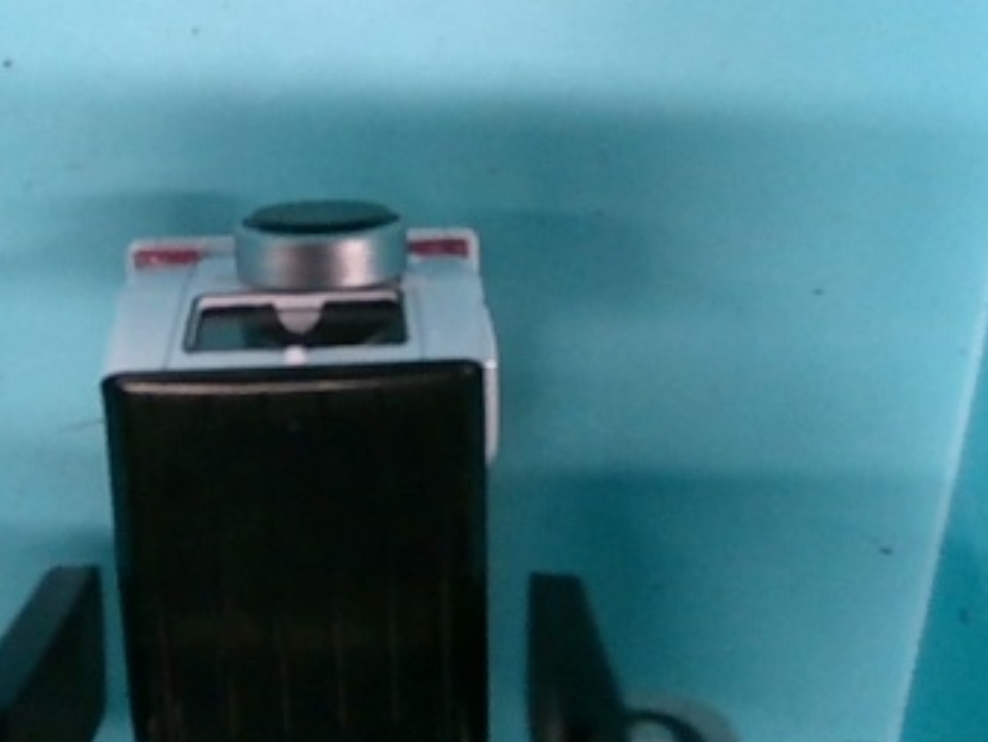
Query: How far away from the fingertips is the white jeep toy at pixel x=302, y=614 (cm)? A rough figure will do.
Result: 3 cm, roughly.
